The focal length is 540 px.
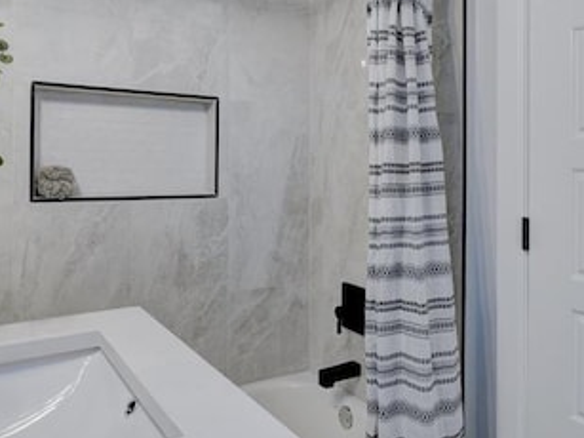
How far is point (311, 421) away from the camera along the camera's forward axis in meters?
2.40

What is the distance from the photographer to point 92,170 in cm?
204

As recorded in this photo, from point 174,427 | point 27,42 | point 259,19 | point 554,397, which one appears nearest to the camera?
point 174,427

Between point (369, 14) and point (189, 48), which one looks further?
point (189, 48)

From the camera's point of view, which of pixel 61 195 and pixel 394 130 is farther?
pixel 61 195

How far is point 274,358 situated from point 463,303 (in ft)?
3.31

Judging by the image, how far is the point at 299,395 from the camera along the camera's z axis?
2444 millimetres

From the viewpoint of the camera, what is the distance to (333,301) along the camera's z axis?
7.92ft

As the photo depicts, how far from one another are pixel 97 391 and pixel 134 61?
130 centimetres

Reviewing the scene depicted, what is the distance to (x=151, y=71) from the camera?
2079 millimetres

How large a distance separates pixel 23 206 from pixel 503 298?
64.0 inches

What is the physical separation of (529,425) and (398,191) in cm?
78

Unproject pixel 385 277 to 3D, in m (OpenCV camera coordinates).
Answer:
(0.28, 0.16, 1.60)

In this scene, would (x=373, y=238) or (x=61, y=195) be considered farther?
(x=61, y=195)

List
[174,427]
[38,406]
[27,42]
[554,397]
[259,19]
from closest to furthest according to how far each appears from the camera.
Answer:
[174,427]
[38,406]
[554,397]
[27,42]
[259,19]

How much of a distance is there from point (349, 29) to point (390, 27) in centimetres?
68

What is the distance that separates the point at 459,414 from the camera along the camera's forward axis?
64.1 inches

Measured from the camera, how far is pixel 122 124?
208cm

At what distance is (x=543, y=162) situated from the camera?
4.93ft

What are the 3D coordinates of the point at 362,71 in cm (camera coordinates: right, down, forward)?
(29, -61, 215)

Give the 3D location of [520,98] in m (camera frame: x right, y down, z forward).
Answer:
(0.68, -0.36, 1.54)

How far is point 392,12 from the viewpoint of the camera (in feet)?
5.17

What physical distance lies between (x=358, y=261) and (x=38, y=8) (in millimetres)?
1539
